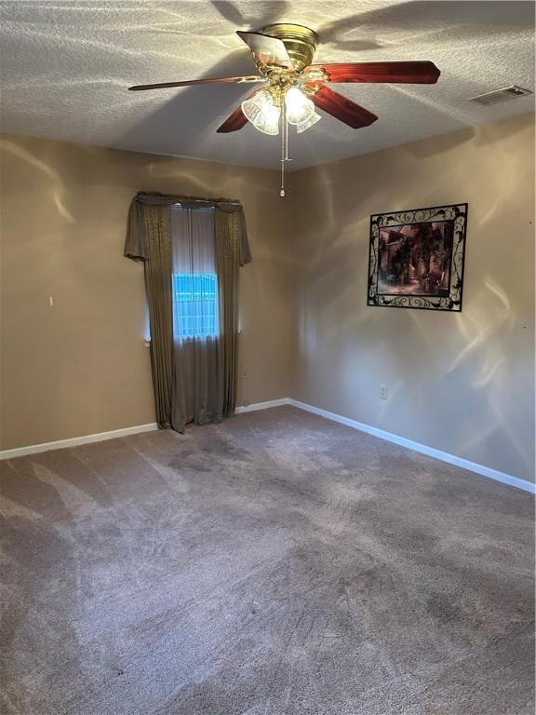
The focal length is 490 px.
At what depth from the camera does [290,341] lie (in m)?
5.26

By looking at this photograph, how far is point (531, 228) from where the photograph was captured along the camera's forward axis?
3.12 m

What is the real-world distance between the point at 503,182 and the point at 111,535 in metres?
3.31

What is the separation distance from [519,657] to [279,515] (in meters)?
1.41

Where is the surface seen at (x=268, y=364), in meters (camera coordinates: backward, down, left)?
(-5.18, 0.07, 0.00)

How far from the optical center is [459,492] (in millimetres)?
3260

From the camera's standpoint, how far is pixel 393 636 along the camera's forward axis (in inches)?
78.4

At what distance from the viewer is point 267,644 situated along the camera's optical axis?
76.8 inches

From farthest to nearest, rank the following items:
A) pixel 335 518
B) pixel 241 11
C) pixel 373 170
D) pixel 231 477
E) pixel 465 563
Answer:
1. pixel 373 170
2. pixel 231 477
3. pixel 335 518
4. pixel 465 563
5. pixel 241 11

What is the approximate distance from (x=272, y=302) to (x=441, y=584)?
3.33m

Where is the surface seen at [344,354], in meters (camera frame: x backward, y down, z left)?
(-4.61, -0.03, -0.73)

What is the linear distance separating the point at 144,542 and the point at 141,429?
187 centimetres

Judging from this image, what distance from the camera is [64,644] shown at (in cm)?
194

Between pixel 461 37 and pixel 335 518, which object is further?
pixel 335 518

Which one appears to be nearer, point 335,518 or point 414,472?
point 335,518

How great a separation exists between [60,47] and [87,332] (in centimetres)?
231

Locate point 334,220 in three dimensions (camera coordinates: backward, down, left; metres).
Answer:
(-4.56, -1.29, -0.62)

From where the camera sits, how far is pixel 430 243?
12.2 feet

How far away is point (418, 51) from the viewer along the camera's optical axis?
2.25 m

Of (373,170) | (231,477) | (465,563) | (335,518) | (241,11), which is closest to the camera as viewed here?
(241,11)

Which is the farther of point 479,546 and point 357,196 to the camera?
point 357,196

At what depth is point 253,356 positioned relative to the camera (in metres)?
5.05

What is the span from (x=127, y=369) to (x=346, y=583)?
108 inches
